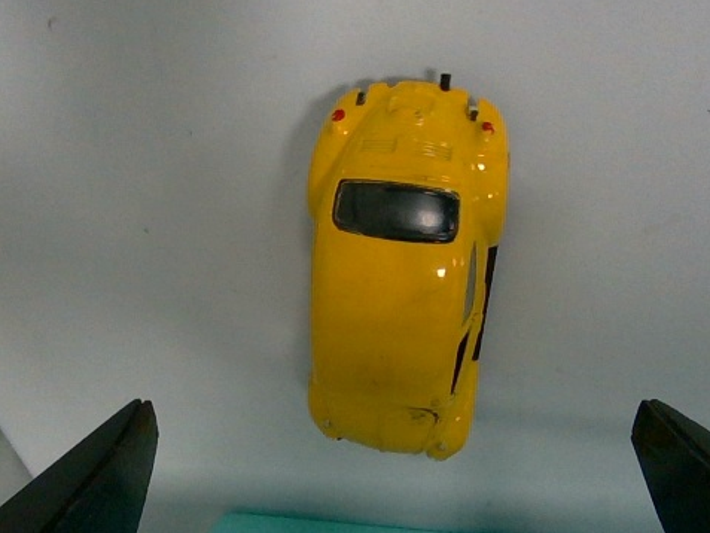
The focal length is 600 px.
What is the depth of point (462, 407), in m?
0.148
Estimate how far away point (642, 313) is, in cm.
16.0
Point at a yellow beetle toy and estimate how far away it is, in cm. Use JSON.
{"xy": [399, 288], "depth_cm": 12.3}
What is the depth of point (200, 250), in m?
0.179
